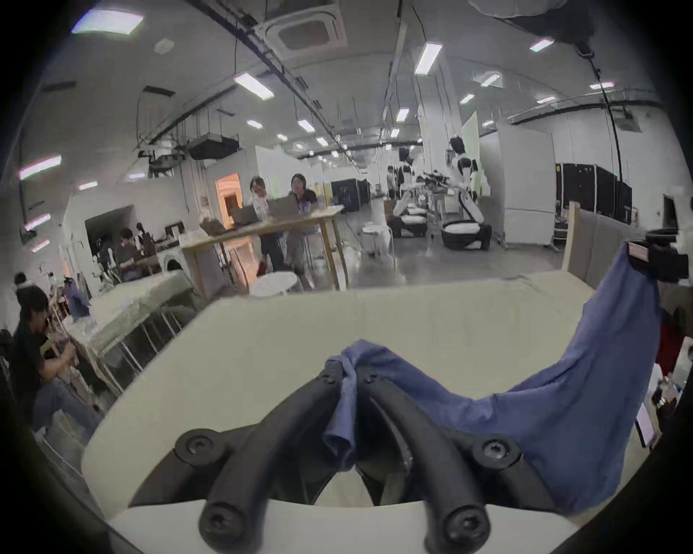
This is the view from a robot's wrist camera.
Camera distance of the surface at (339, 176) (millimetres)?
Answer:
7261
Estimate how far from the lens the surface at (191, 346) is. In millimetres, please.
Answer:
654
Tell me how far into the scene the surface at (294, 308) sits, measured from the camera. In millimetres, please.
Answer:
837
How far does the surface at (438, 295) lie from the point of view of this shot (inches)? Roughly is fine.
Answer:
30
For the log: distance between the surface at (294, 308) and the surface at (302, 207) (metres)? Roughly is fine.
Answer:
1.24
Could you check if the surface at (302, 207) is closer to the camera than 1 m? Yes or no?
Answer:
no
